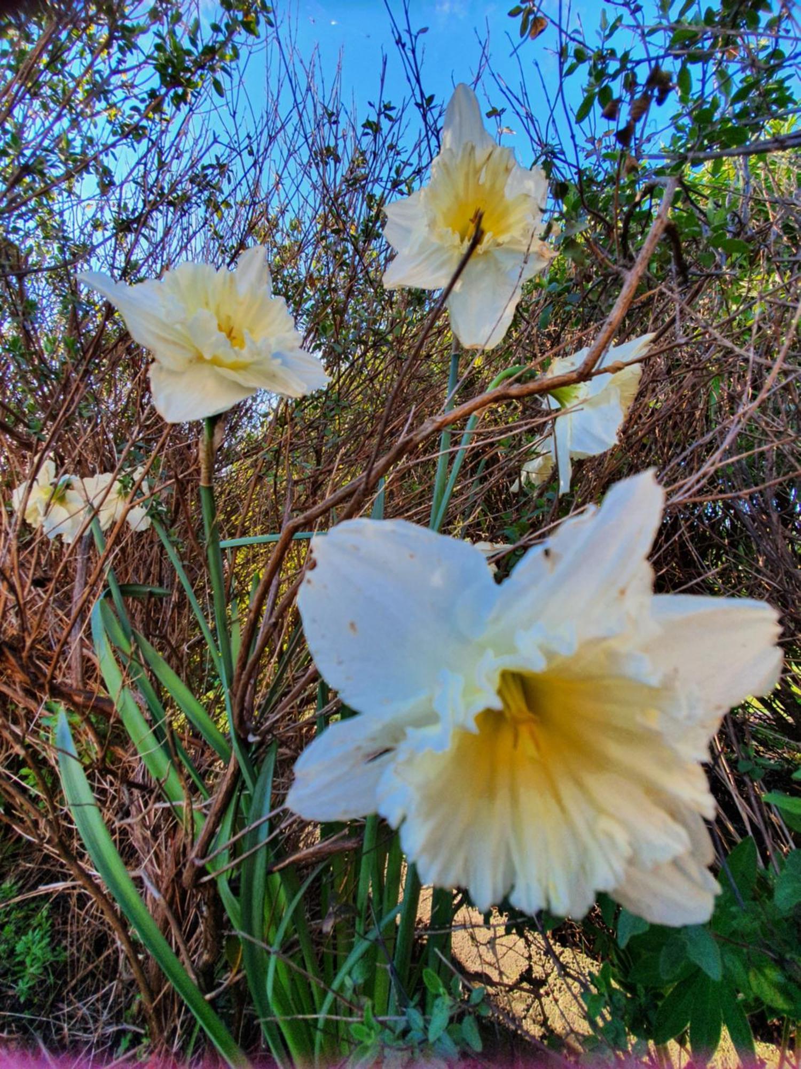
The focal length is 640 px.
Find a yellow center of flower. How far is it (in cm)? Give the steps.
Position in the image: (477, 196)
Edge pixels: (437, 161), (526, 239)
Size in pixels = sqrt((526 - 437)^2 + (239 - 161)^2) = 118 px
Physical size: about 4.7 cm
Distance = focal length * physical size / size in pixels = 640 * 4.7 / 118 = 25.5 cm
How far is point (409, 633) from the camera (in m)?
0.154
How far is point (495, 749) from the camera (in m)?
0.168
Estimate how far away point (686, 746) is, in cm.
14.4
